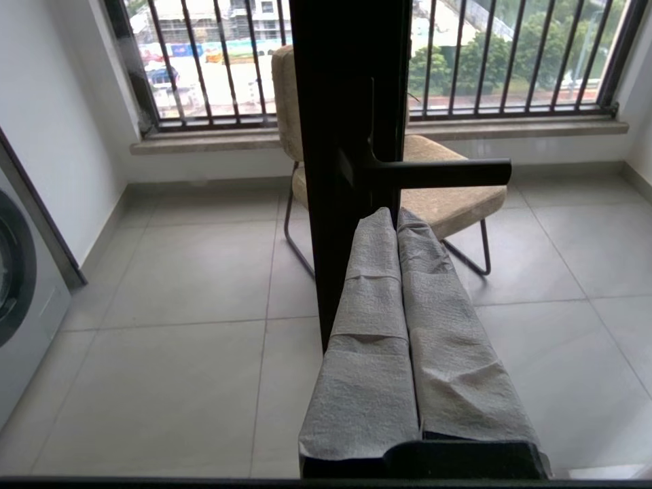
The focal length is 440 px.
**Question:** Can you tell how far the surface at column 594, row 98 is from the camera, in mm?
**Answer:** 2199 mm

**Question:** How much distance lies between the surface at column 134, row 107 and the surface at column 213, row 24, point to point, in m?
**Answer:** 0.559 m

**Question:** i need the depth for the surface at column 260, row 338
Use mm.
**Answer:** 1562 mm

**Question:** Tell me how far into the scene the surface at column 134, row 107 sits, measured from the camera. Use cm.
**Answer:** 214.8 cm

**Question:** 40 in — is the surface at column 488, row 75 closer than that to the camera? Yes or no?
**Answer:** no

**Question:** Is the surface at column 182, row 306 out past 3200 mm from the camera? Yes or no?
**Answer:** no

